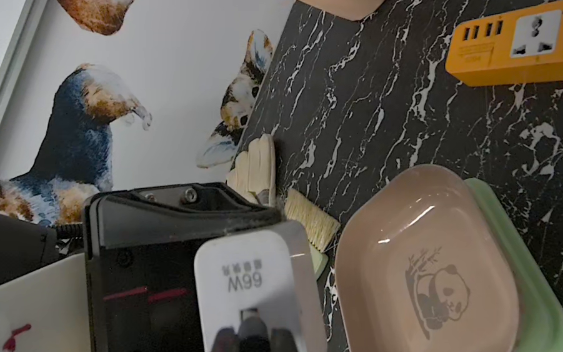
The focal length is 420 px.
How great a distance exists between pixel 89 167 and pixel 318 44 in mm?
478

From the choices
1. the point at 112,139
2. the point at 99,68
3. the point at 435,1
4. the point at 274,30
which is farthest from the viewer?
the point at 274,30

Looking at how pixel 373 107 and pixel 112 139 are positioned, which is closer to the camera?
pixel 373 107

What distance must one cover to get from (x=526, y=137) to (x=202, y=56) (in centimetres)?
61.7

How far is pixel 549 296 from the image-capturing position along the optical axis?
29.2 centimetres

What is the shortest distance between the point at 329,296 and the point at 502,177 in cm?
22.6

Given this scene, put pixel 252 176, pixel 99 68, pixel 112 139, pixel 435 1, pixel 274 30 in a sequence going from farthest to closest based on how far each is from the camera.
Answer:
1. pixel 274 30
2. pixel 112 139
3. pixel 99 68
4. pixel 252 176
5. pixel 435 1

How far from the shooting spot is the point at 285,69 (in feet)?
2.381

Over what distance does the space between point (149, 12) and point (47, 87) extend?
0.220 m

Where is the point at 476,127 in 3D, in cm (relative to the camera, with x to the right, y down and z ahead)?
(17.6, -4.4, 38.7)

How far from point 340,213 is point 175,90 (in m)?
0.453

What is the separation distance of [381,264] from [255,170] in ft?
1.116

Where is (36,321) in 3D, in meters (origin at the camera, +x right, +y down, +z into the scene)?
(-0.094, 0.050, 0.164)

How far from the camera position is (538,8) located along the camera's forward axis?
32.7 centimetres

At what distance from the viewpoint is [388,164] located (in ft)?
1.534

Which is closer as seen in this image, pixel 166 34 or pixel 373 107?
pixel 373 107

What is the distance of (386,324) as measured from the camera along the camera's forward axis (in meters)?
0.366

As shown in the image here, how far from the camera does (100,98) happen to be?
0.756 metres

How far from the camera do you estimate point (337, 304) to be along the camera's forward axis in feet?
1.592

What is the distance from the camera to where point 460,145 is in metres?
0.395

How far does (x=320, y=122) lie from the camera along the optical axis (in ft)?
1.951

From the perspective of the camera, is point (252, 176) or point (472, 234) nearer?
point (472, 234)

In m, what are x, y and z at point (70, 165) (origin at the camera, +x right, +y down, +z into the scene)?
(-0.396, -0.021, 0.770)
